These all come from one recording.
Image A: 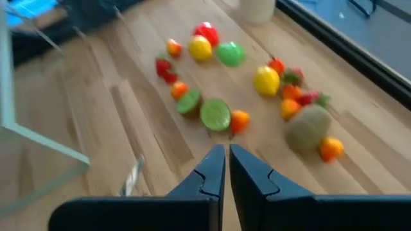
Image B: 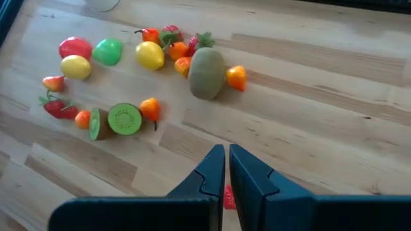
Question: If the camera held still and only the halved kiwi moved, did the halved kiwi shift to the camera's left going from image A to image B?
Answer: yes

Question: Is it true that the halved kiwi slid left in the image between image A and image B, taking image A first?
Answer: yes

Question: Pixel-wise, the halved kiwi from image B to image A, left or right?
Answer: right

